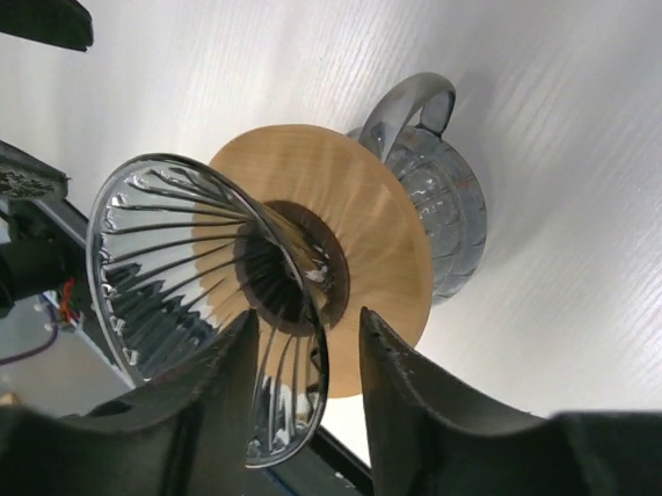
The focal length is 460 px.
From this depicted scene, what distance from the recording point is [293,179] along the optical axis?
0.590 feet

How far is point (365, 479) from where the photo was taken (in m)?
0.349

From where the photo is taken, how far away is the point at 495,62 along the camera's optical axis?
0.741 ft

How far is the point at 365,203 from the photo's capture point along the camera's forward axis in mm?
165

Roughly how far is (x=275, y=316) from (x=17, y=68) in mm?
444

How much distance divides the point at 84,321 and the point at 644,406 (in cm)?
52.6

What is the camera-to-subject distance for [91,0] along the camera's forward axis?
1.215 feet

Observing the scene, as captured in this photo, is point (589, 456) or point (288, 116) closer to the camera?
point (589, 456)

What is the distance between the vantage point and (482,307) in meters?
0.263

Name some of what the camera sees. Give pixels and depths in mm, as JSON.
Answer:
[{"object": "handle", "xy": [392, 115], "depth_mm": 180}]

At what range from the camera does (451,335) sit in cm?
27.8

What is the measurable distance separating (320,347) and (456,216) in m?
0.128

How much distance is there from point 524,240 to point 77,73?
40.3 centimetres

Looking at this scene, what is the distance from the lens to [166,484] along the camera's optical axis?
5.3 cm

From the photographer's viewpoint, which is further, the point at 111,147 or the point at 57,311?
the point at 57,311

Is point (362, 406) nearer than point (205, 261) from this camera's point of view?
No

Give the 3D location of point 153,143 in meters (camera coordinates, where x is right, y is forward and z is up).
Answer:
(-0.148, 0.376, 0.087)

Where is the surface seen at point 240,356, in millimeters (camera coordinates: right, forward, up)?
(-21, 105, -25)
